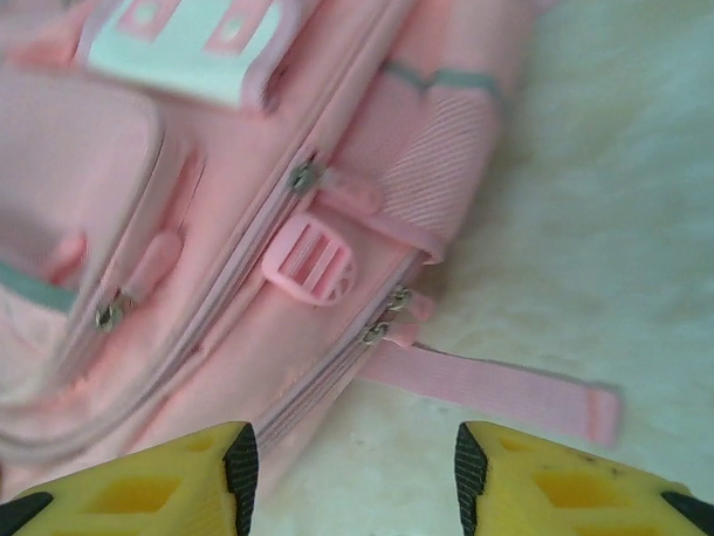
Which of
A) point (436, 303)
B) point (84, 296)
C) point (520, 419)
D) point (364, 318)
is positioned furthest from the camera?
point (436, 303)

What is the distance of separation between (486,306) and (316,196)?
0.124 m

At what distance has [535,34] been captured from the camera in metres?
0.290

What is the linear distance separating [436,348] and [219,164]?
154 millimetres

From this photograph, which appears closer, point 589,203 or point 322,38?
point 322,38

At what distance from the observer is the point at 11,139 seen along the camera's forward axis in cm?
23.0

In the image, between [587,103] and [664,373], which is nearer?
[664,373]

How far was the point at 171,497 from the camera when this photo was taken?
6.4 cm

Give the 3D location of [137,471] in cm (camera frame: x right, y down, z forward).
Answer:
(-3.4, 3.1, 7.0)

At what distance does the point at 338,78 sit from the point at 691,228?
18.8 cm

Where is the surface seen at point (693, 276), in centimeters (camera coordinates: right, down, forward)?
(16.4, 0.4, 22.3)

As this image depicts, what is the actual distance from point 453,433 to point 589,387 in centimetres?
7.3

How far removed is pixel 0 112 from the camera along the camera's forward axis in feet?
0.784

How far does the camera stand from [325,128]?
0.185 meters

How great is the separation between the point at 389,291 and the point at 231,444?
13.5 centimetres

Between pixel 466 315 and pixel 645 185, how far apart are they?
0.381 ft

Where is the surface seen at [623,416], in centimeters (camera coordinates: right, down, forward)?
(12.8, 7.1, 22.0)

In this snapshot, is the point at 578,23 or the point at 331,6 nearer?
the point at 331,6

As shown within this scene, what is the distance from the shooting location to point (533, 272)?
0.831ft

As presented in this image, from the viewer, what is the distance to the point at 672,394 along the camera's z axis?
21.4 centimetres

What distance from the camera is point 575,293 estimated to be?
24.2 centimetres

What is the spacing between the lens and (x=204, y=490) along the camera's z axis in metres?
0.065

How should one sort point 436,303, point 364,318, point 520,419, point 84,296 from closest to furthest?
1. point 84,296
2. point 364,318
3. point 520,419
4. point 436,303
